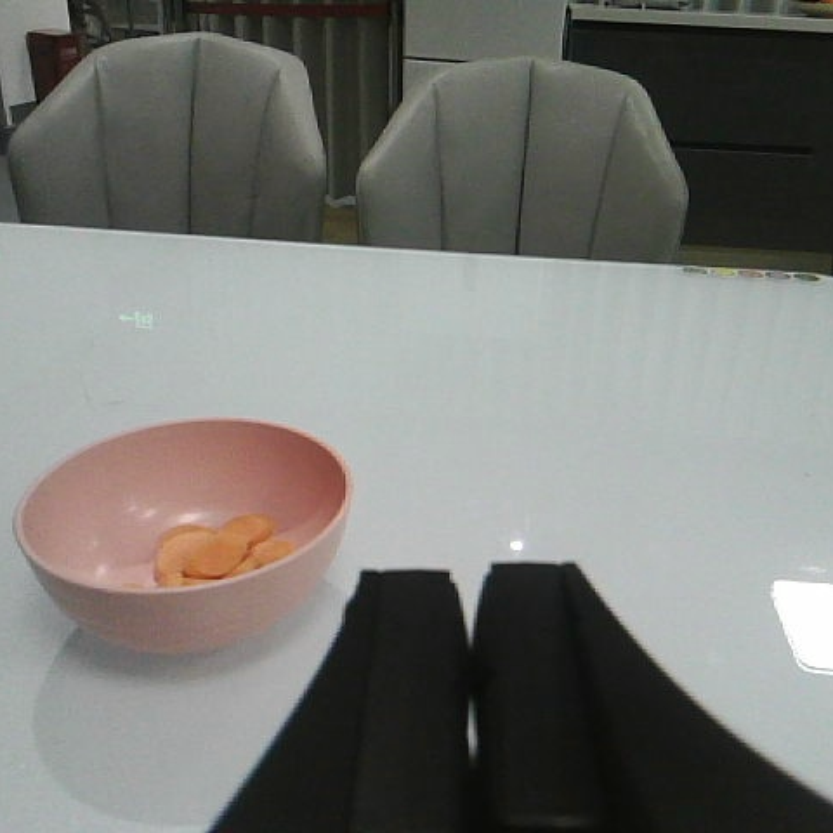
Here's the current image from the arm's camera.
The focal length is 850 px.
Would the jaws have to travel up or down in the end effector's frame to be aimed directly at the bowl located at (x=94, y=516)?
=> down
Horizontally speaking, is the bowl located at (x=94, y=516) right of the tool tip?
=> no
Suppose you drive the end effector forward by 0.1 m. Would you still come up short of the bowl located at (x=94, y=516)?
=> yes
